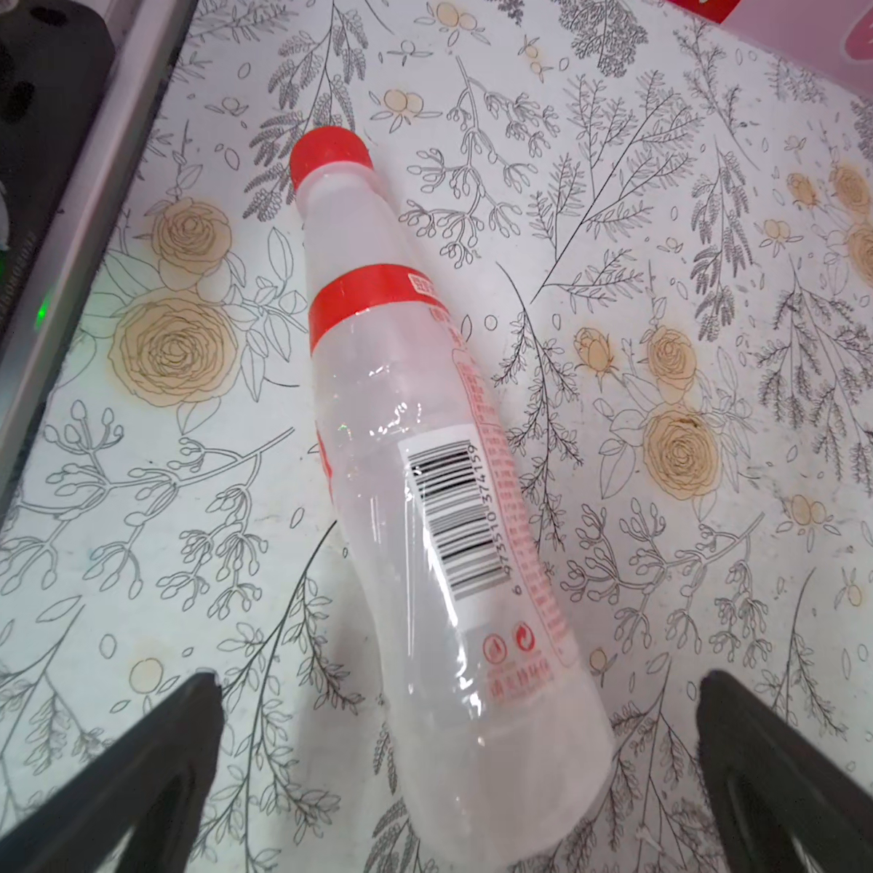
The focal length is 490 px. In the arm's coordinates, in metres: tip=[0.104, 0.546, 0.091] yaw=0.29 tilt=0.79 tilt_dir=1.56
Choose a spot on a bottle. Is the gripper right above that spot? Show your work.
Bottle: at (498, 716)
Going straight down, the gripper lands at: (428, 684)
Gap right in the picture ≈ 0.014 m
Gap up in the picture ≈ -0.005 m
Picture right, in the arm's axes = (cos(yaw), sin(yaw)) = (cos(0.29), sin(0.29)) = (0.958, 0.286)
Picture up, in the arm's axes = (-sin(yaw), cos(yaw)) = (-0.286, 0.958)
Move = gap right × picture right + gap up × picture up = 0.014 × (0.958, 0.286) + (-0.005) × (-0.286, 0.958) = (0.015, -0.001) m
Target = tip + move = (0.104, 0.546) + (0.015, -0.001) = (0.119, 0.545) m
Length of the move = √(0.015² + (-0.001)²) = 0.015 m
Lined up (within 0.02 m)? 0.015 < 0.02, so yes
